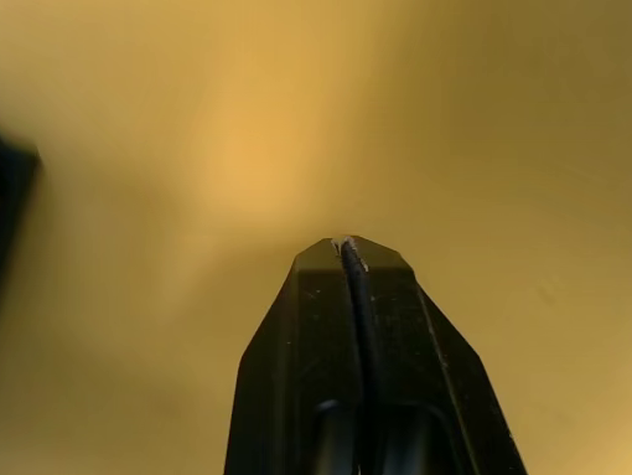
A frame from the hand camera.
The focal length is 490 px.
**Question:** How far away does the spot at (60, 190) sit from the point where this was shot, in inches? Tell me briefly.
**Answer:** 3.8 inches or so.

**Question:** Quick one: depth of the spot at (232, 253), in inches? Tell me briefly.
**Answer:** Depth: 4.0 inches.

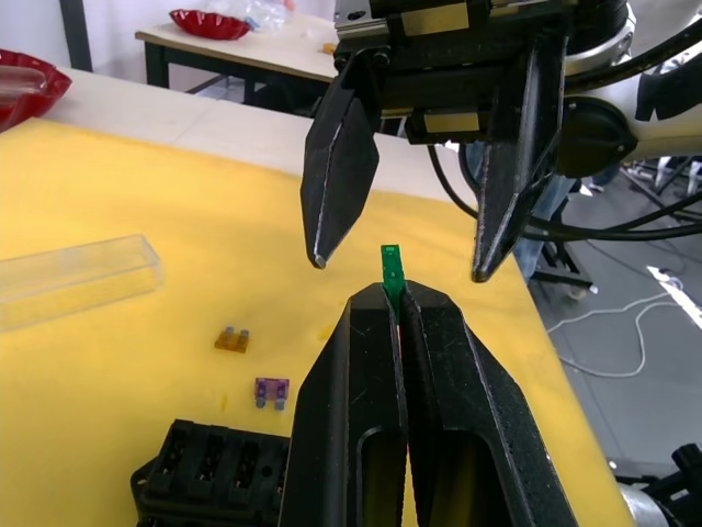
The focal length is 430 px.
**Question:** How far away does the spot at (389, 376) sit from the point where this was shot, in inches? Tell me briefly.
**Answer:** 2.5 inches or so.

**Question:** Quick one: depth of the spot at (275, 358), in inches? Tell me briefly.
**Answer:** Depth: 10.8 inches.

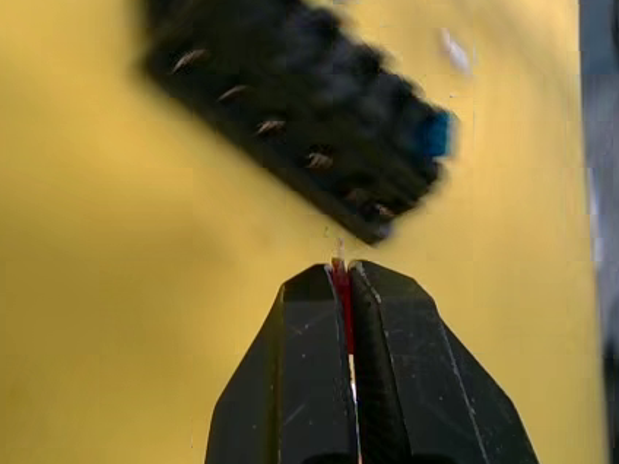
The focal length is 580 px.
**Question:** How far away does the spot at (216, 107) sit from the point where this was shot, in inches? Tell me briefly.
**Answer:** 6.6 inches or so.

**Question:** Quick one: depth of the spot at (273, 352), in inches? Tell me briefly.
**Answer:** Depth: 2.8 inches.

